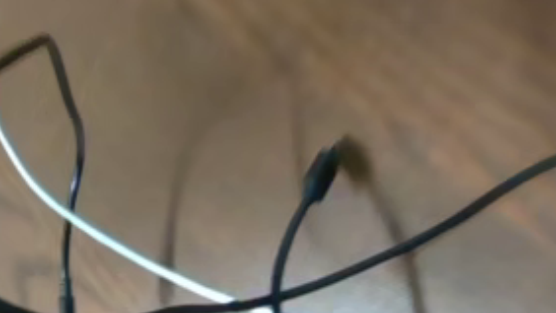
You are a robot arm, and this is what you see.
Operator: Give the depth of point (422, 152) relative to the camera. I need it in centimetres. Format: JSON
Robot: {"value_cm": 32.4}
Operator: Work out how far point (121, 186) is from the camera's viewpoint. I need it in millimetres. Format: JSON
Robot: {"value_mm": 412}
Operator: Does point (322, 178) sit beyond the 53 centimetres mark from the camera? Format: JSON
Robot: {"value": false}
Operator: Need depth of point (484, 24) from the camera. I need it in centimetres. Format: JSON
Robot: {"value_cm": 32.4}
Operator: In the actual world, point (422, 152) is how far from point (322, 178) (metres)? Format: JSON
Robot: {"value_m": 0.053}
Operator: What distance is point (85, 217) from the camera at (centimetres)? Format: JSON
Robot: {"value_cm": 42.3}
